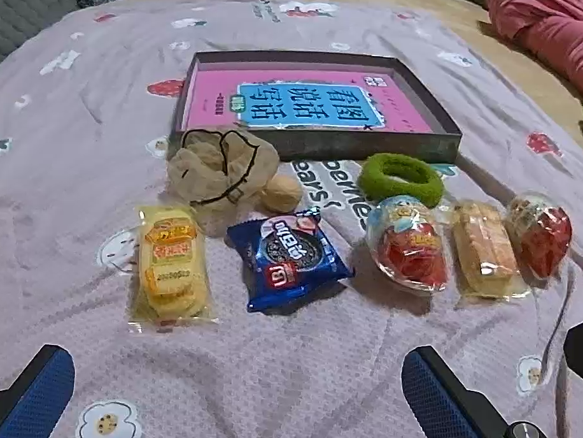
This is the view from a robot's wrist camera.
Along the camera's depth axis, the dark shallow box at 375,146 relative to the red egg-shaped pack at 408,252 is farther.
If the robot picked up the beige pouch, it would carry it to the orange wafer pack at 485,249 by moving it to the right in the frame.
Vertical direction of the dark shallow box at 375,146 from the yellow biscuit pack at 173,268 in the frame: up
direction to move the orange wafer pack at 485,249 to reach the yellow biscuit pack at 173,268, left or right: left
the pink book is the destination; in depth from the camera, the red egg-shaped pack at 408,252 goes farther
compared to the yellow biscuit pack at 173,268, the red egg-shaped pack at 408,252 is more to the right in this shot.
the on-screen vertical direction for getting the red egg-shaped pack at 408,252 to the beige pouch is up
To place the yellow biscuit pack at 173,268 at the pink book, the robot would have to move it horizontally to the right in the image.
